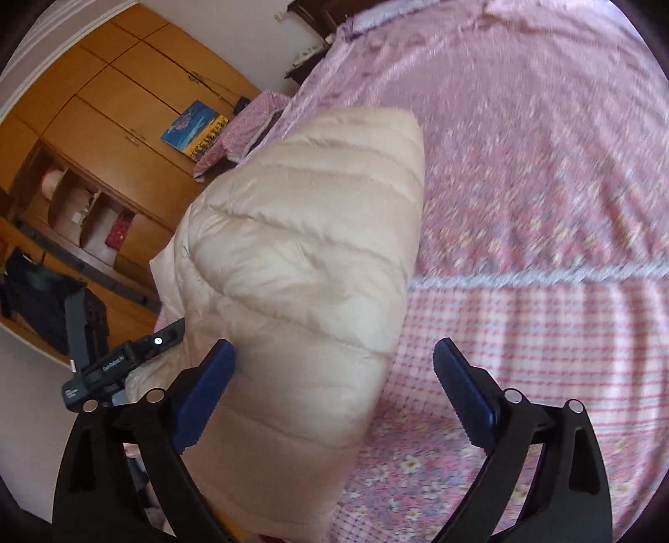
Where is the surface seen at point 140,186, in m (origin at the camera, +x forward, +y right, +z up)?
(1.356, -1.336, 0.610)

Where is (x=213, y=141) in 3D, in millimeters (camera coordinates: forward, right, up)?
(1667, -929, 1027)

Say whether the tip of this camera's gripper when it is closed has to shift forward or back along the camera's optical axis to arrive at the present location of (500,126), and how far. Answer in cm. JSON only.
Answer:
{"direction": "forward", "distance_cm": 2.6}

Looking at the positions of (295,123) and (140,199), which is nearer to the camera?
(295,123)

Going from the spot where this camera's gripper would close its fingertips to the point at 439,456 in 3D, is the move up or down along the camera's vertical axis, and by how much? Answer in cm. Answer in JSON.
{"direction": "down", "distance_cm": 4.8}

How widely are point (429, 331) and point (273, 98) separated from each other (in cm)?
188.7

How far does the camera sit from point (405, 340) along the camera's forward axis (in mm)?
137

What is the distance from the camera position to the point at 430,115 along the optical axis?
229mm

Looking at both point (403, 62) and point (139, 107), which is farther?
point (139, 107)

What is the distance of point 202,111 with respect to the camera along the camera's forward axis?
5.227 feet

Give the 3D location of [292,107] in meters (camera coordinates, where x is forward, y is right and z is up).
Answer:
(0.787, -0.143, 0.602)

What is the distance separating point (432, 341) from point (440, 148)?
0.164m

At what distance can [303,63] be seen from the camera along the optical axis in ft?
4.453

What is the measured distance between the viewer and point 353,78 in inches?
22.06

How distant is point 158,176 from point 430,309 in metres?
1.973

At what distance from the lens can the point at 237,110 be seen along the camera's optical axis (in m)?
1.811

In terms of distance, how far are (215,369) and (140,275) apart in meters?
2.006

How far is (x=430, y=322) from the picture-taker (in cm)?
13.3

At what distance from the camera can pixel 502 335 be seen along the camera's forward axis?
0.104 metres

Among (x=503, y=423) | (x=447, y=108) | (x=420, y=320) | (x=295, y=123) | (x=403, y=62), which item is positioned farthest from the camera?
(x=295, y=123)

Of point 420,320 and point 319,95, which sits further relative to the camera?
point 319,95

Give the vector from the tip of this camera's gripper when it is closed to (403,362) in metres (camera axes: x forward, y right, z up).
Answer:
(0.001, 0.037, -0.012)

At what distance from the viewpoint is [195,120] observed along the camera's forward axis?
1564mm

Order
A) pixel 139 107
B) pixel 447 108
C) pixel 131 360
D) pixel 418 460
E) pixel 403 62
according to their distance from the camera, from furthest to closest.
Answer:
1. pixel 139 107
2. pixel 403 62
3. pixel 447 108
4. pixel 131 360
5. pixel 418 460

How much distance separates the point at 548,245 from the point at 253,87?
2687 mm

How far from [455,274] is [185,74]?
2.509 meters

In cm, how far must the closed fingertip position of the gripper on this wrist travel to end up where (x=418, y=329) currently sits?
4.7
